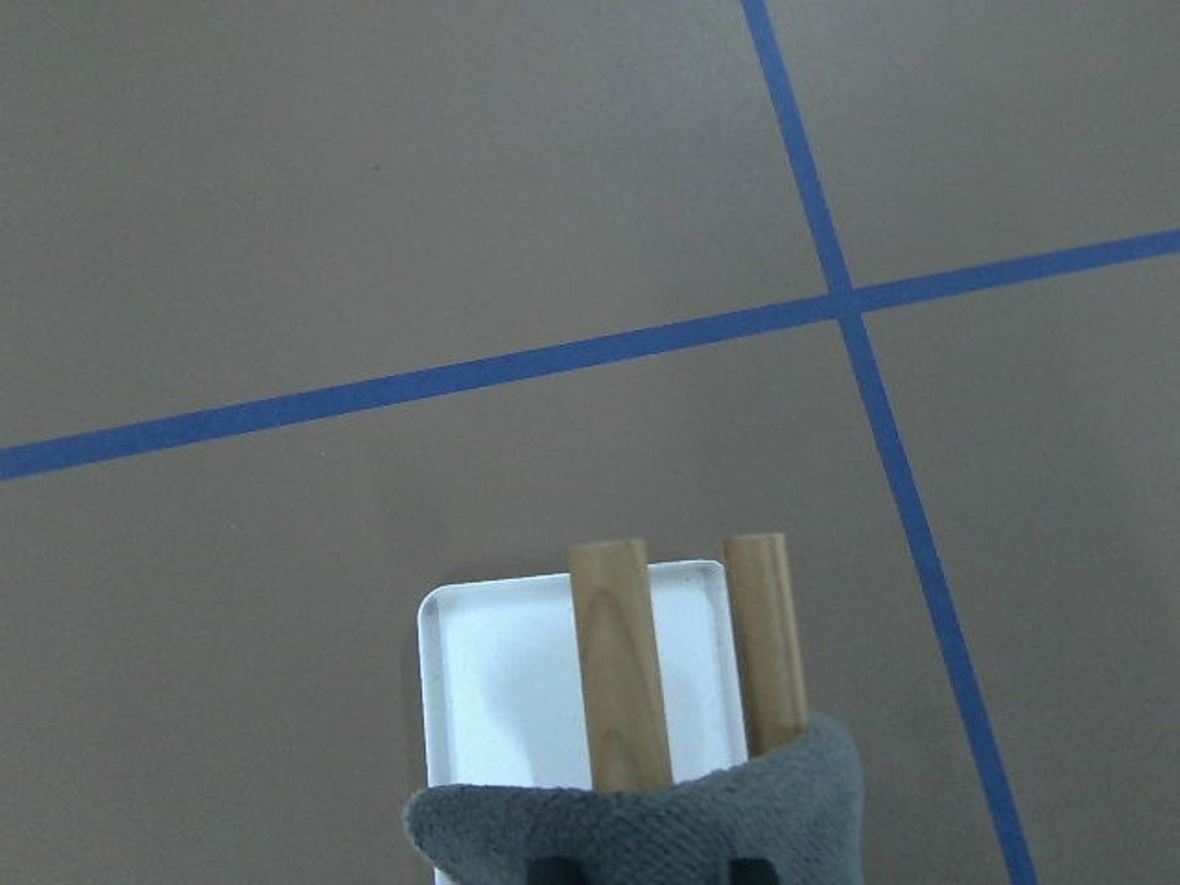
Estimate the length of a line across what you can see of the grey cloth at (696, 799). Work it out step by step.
Physical size ≈ 9.4 cm
Edges: (412, 799), (861, 799)
Size in pixels = 861 - 412 = 449 px
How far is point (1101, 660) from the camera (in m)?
0.323
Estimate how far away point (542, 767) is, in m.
0.278
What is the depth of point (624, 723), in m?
0.160
